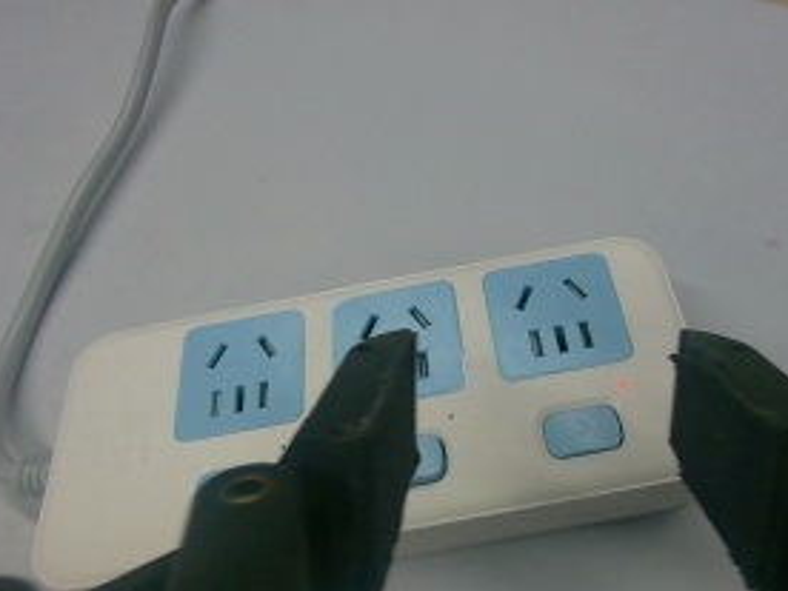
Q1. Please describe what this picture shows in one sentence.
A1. The picture shows a white power strip with blue socket panels and blue switches lying on a pale surface, with dark gripper fingers in the foreground.

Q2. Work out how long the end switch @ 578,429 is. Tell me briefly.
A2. In the real world, the longest dimension of the end switch @ 578,429 is about 0.018 meters.

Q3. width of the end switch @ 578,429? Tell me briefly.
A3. The estimated width of the end switch @ 578,429 is 0.011 meters.

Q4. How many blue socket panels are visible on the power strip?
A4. There are three blue socket panels.

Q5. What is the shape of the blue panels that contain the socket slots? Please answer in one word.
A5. Square

